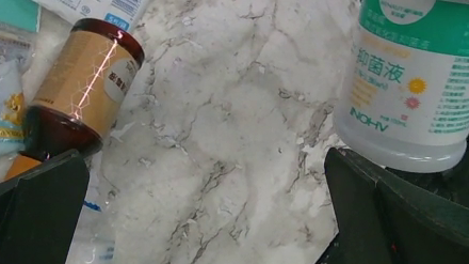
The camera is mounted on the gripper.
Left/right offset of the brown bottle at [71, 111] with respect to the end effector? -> left by 7.0 cm
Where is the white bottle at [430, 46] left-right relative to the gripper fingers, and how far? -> right by 6.3 cm
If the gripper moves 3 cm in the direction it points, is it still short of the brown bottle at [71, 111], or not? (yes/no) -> yes
